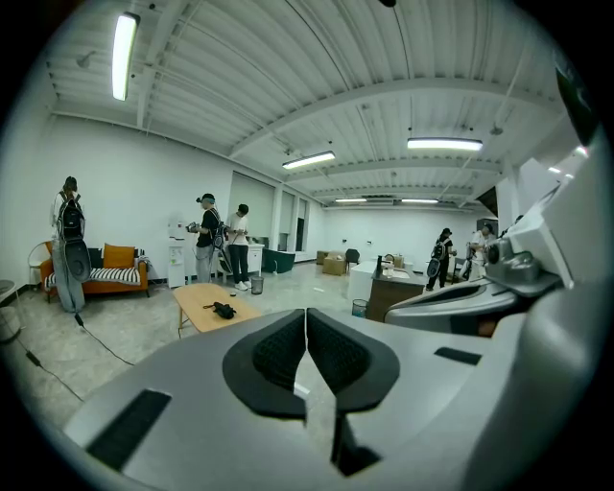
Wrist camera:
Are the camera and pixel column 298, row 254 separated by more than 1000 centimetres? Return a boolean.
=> false
